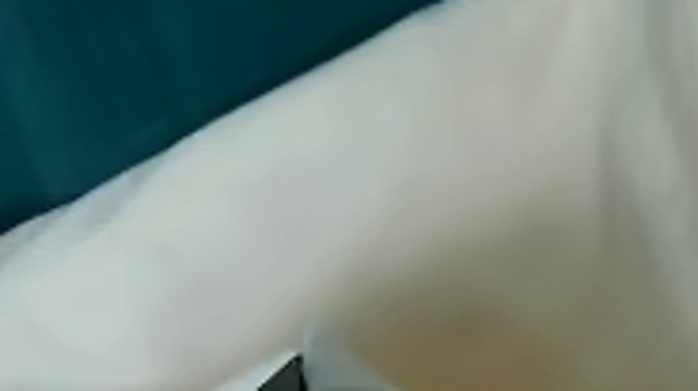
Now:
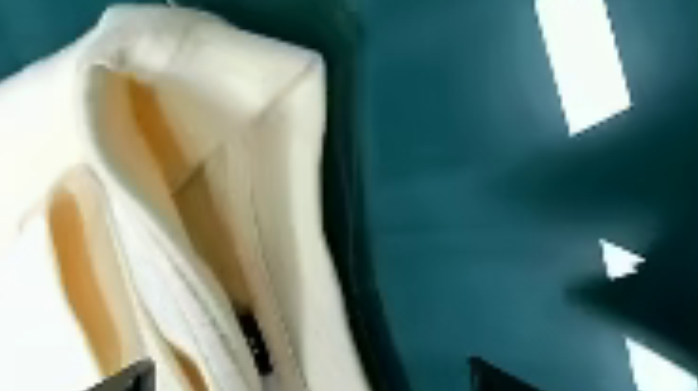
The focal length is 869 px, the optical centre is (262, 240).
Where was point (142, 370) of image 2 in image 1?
on the gripper
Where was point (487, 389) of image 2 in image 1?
on the gripper
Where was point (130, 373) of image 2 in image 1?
on the gripper
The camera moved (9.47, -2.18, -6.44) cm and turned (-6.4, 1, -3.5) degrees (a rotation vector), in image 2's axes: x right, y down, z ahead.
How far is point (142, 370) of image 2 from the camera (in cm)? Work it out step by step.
In image 1: it moves with the camera, so can't triangulate
Depth by eye: about 16.1 cm
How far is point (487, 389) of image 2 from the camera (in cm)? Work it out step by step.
In image 1: it moves with the camera, so can't triangulate
Depth by eye: about 15.3 cm
